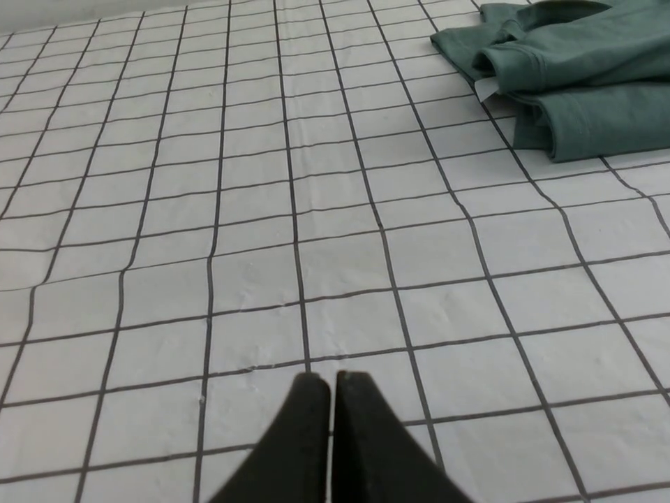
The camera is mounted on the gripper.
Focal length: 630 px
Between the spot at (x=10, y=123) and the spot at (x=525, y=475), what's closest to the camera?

the spot at (x=525, y=475)

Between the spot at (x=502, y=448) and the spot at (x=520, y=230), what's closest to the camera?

the spot at (x=502, y=448)

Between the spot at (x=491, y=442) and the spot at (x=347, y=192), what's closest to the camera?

the spot at (x=491, y=442)

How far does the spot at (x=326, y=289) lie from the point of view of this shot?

32.7 cm

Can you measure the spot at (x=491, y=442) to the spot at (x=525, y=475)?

1.7 cm

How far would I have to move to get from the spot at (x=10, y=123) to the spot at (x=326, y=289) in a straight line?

34.2 cm

